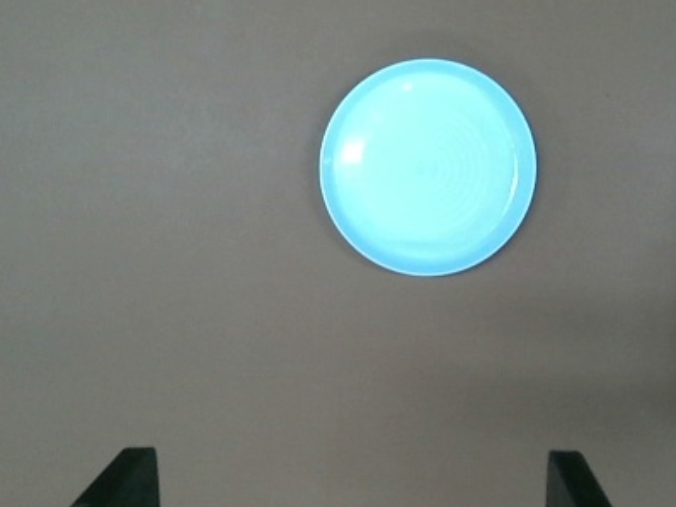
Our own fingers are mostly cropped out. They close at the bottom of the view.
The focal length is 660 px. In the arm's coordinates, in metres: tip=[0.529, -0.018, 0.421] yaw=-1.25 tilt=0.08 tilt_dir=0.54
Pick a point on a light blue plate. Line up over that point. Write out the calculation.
Light blue plate: at (426, 169)
Where the gripper would land: (391, 301)
Error right in the image ≈ 0.032 m
Error up in the image ≈ 0.117 m
Image right, in the arm's axes = (cos(yaw), sin(yaw)) = (cos(-1.25), sin(-1.25)) = (0.315, -0.949)
Image up, in the arm's axes = (-sin(yaw), cos(yaw)) = (0.949, 0.315)
Move = error right · image right + error up · image up = 0.032 · (0.315, -0.949) + 0.117 · (0.949, 0.315) = (0.121, 0.006) m
Goal = tip + move = (0.529, -0.018) + (0.121, 0.006) = (0.650, -0.012) m
Length of the move = √(0.121² + 0.006²) = 0.121 m
Lined up before the move (within 0.02 m)? 0.121 ≥ 0.02, so no
